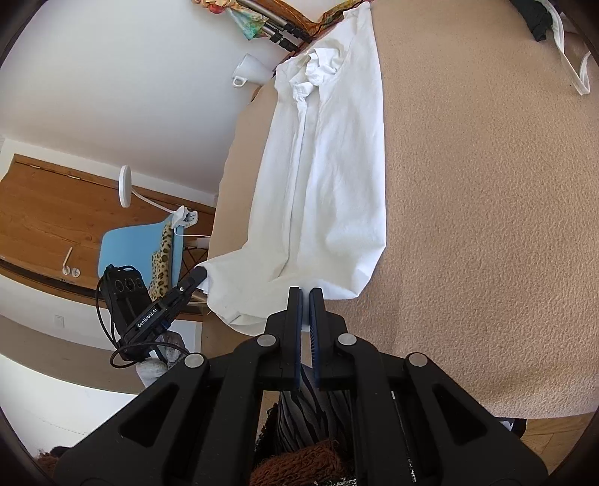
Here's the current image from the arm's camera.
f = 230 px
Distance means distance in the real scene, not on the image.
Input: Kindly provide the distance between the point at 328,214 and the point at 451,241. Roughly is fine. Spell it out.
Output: twelve centimetres
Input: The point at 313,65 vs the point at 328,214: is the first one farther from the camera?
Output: yes
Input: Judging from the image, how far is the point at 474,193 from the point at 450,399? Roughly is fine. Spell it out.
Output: thirteen centimetres
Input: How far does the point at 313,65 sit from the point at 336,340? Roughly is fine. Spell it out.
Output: thirty-five centimetres
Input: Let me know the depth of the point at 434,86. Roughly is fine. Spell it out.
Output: fifteen centimetres
